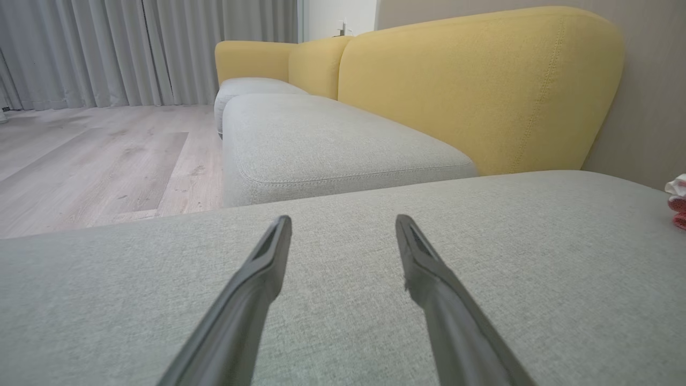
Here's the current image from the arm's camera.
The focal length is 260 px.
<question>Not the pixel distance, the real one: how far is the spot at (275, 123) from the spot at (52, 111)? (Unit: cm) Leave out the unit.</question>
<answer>323.8</answer>
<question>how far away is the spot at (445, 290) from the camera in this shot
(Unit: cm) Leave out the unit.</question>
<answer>6.8</answer>
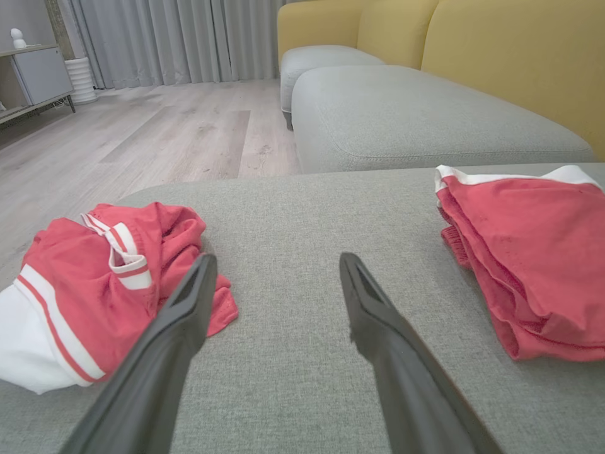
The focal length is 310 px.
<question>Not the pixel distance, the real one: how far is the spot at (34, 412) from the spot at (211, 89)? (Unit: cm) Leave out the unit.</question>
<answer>333.0</answer>
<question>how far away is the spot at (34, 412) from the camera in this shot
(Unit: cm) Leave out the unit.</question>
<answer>17.0</answer>
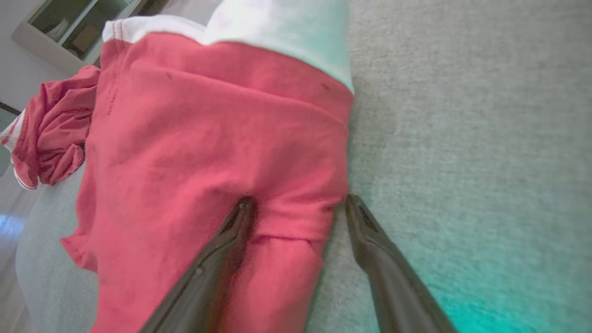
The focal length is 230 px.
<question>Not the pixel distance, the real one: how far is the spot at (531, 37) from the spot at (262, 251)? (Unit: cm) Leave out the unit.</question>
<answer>14.4</answer>
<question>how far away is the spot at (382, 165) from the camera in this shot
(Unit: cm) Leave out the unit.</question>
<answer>9.7</answer>
